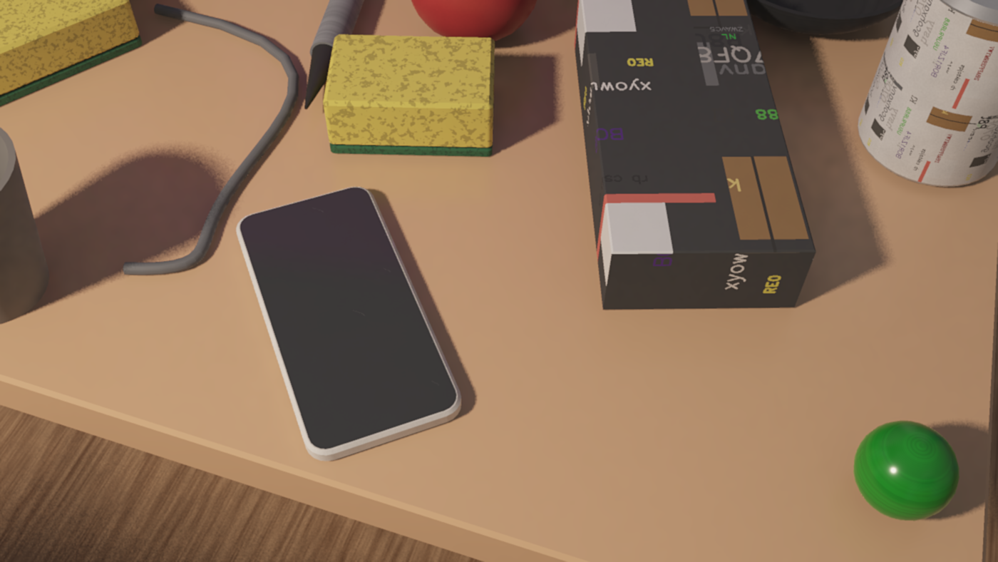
Looking at the box at pixel (686, 159) and the ball at pixel (906, 470), the camera sits closer to the ball.
Looking at the phone at pixel (346, 324) and the point at (506, 6), the camera sits closer to the phone at pixel (346, 324).
Looking at the point at (649, 95) and the point at (683, 427), the camera sits closer to the point at (683, 427).
The point at (733, 43) is at a depth of 0.554 m.
The Euclidean distance from the phone at pixel (346, 324) to the ball at pixel (906, 470) measures 0.244 m.
